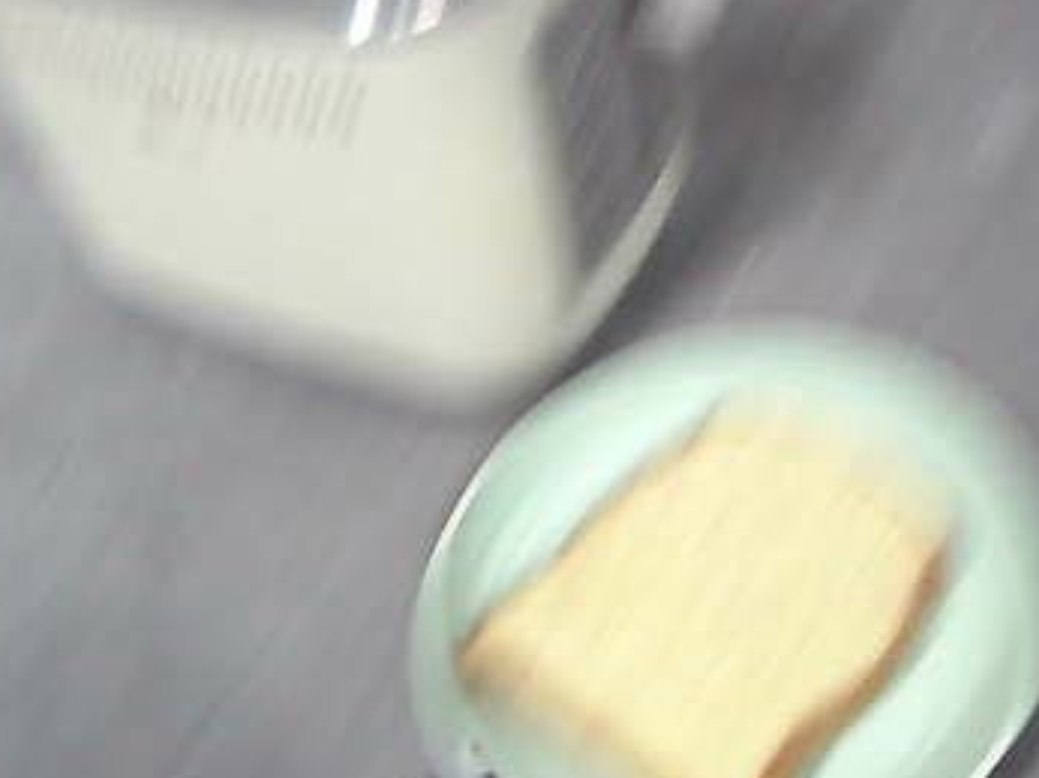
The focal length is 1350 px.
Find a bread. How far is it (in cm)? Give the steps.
Location: (737, 596)
Opposite edges: (600, 506), (849, 714)
Size in pixels = √((849 − 600)² + (714 − 506)²) = 324 px
Actual size ≈ 10.8 cm
Depth = focal length × actual size / size in pixels = 1350 × 10.8 / 324 = 45.0 cm
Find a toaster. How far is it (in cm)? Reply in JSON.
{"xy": [343, 94], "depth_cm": 40.7}
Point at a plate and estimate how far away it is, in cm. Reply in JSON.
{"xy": [917, 752], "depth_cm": 41.6}
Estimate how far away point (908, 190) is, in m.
0.551
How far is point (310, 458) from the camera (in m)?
0.532
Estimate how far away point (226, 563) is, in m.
0.513
